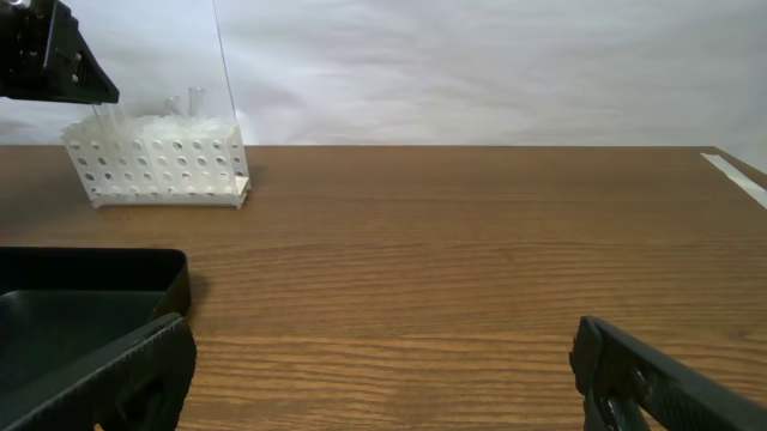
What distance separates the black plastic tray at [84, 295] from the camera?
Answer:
Maybe 33.9 cm.
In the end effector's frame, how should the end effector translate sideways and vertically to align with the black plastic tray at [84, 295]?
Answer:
It's 26.2 cm left and 14.5 cm down.
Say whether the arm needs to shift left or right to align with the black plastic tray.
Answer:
Going by the photo, left.
